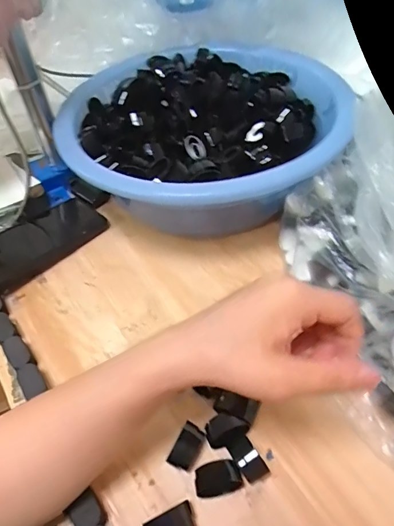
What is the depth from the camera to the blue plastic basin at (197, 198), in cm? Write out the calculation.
Opposite edges: (53, 140), (355, 105)
Physical size parallel to the image plane ~ 40.2 cm
Apparent size = sqrt((355 - 53)**2 + (140 - 105)**2) = 304 px
Focal length ~ 400 px
Depth = focal length * physical size / apparent size = 400 * 40.2 / 304 = 52.9 cm
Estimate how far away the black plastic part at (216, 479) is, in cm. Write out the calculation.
Opposite edges: (195, 485), (240, 472)
Physical size parallel to the image plane ~ 3.5 cm
Apparent size = sqrt((240 - 195)**2 + (485 - 472)**2) = 47 px
Depth = focal length * physical size / apparent size = 400 * 3.5 / 47 = 29.8 cm
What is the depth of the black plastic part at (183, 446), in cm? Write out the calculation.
Opposite edges: (197, 426), (176, 467)
Physical size parallel to the image plane ~ 3.6 cm
Apparent size = sqrt((197 - 176)**2 + (467 - 426)**2) = 46 px
Depth = focal length * physical size / apparent size = 400 * 3.6 / 46 = 31.3 cm
